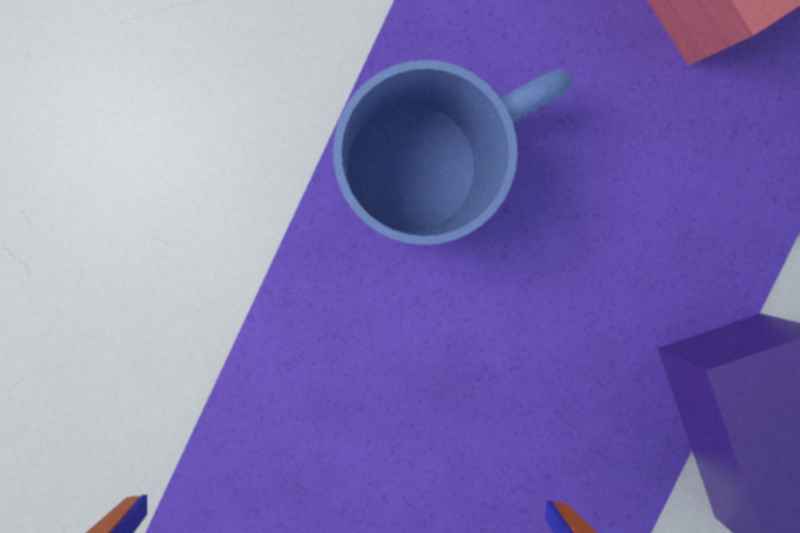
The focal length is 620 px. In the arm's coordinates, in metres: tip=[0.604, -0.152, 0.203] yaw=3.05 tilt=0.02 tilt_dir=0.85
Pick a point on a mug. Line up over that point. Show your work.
Mug: at (432, 148)
Spot straight below the gripper: (357, 342)
Gap right in the picture ≈ 0.035 m
Gap up in the picture ≈ 0.094 m
Picture right, in the arm's axes = (cos(yaw), sin(yaw)) = (cos(3.05), sin(3.05)) = (-0.996, 0.091)
Picture up, in the arm's axes = (-sin(yaw), cos(yaw)) = (-0.091, -0.996)
Move = gap right × picture right + gap up × picture up = 0.035 × (-0.996, 0.091) + 0.094 × (-0.091, -0.996) = (-0.043, -0.090) m
Goal = tip + move = (0.604, -0.152) + (-0.043, -0.090) = (0.561, -0.242) m
Length of the move = √((-0.043)² + (-0.090)²) = 0.100 m
Lined up before the move (within 0.02 m)? 0.100 ≥ 0.02, so no
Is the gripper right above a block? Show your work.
Block: at (745, 426)
Spot straight below the gripper: (357, 342)
Gap right in the picture ≈ 0.161 m
Gap up in the picture ≈ -0.023 m
Picture right, in the arm's axes = (cos(yaw), sin(yaw)) = (cos(3.05), sin(3.05)) = (-0.996, 0.091)
Picture up, in the arm's axes = (-sin(yaw), cos(yaw)) = (-0.091, -0.996)
Move = gap right × picture right + gap up × picture up = 0.161 × (-0.996, 0.091) + (-0.023) × (-0.091, -0.996) = (-0.158, 0.038) m
Goal = tip + move = (0.604, -0.152) + (-0.158, 0.038) = (0.446, -0.114) m
Length of the move = √((-0.158)² + 0.038²) = 0.163 m
Lined up (within 0.02 m)? 0.163 ≥ 0.02, so no
